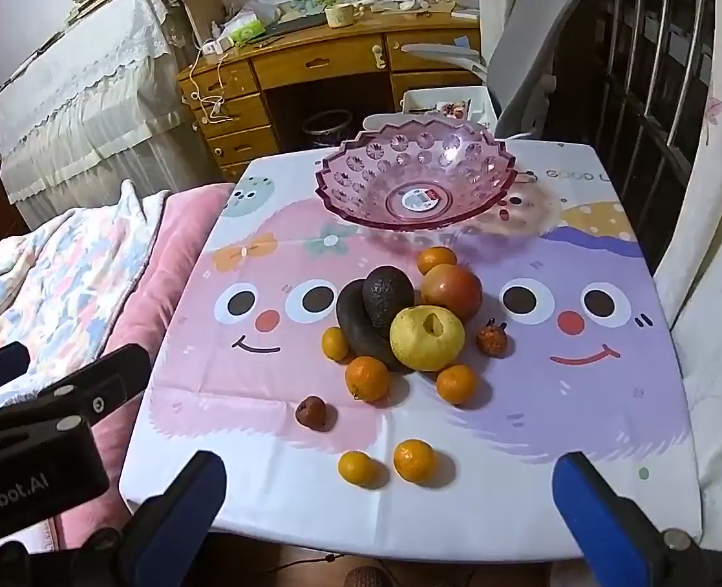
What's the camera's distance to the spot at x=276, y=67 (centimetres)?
128.3 cm from the camera.

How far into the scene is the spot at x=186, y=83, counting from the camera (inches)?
It's roughly 52.5 in from the lens.

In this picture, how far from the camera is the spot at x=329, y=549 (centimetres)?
It's 31.5 cm away.

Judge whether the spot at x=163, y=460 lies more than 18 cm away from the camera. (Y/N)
Y

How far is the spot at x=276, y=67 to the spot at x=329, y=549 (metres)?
My estimate is 1.483 m.

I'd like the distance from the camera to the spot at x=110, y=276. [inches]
Somewhere near 34.1 in.

